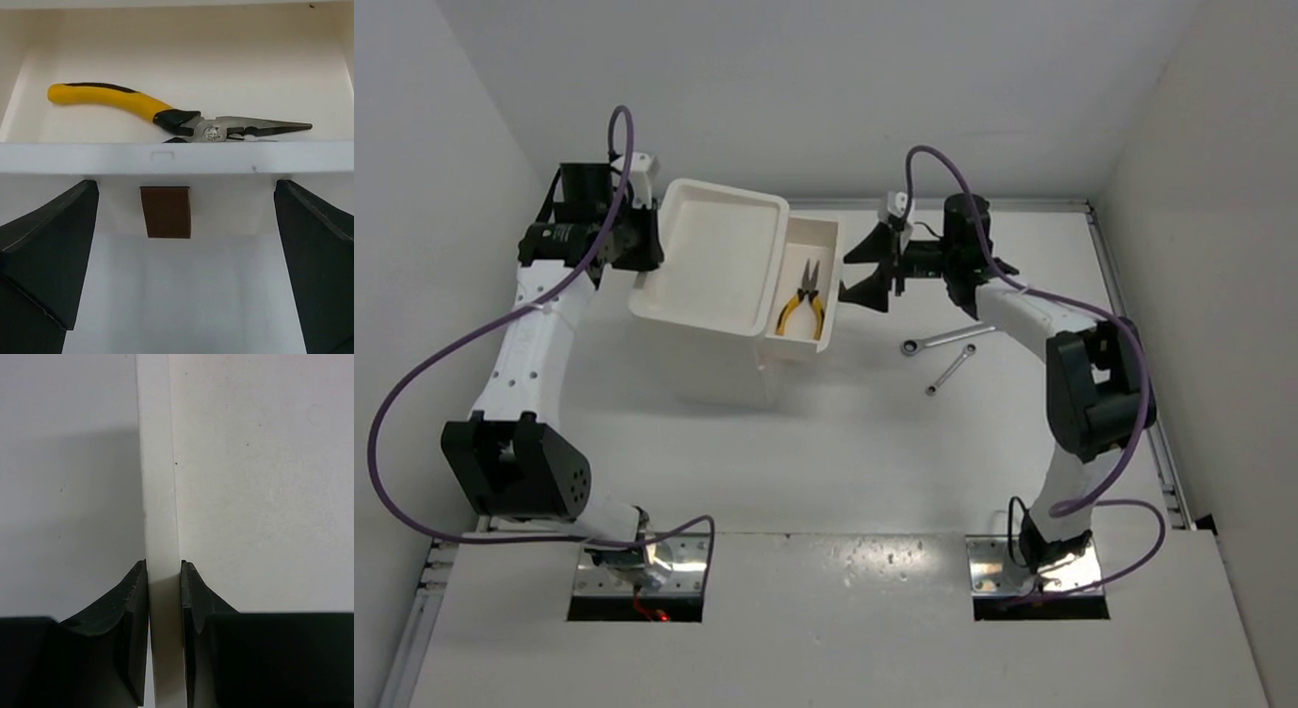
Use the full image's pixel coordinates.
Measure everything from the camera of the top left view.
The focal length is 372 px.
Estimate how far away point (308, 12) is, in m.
0.273
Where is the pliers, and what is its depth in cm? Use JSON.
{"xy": [167, 116], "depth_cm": 21.9}
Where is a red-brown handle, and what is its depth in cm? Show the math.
Location: (166, 211)
Opposite edges: (143, 213), (190, 213)
Size in the image = 190 - 143 = 47 px
Actual size ≈ 2.1 cm
Distance = focal length · actual size / size in the image = 372 · 2.1 / 47 = 16.6 cm
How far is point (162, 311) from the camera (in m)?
0.316
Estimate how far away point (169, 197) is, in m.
0.156
